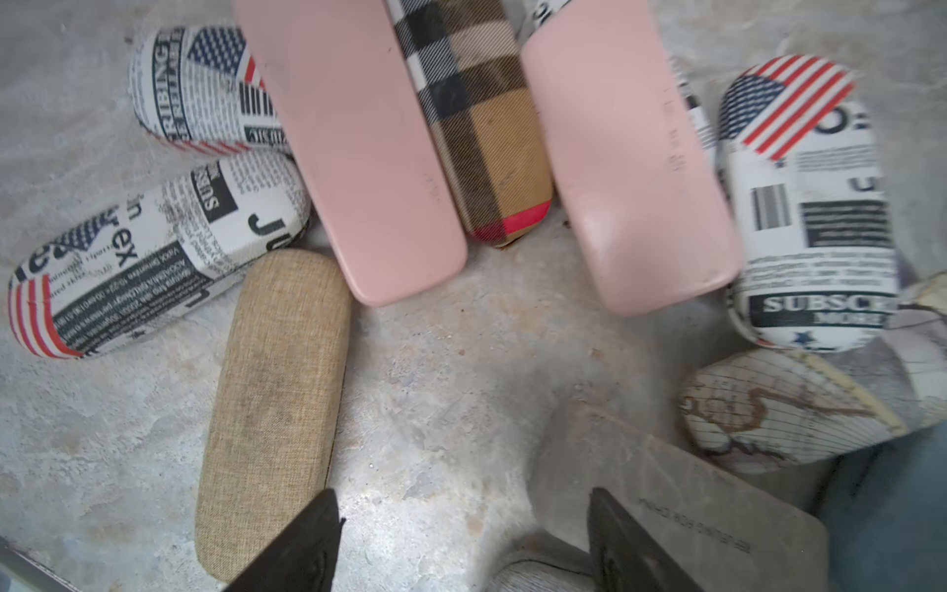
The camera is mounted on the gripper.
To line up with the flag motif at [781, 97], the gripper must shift right.
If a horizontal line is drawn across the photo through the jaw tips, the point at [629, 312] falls above it.
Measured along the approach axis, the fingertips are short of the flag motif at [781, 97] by 15 centimeters.
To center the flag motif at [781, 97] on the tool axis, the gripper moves 18 centimeters right and 11 centimeters up.
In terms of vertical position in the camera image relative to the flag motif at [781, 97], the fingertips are further down.
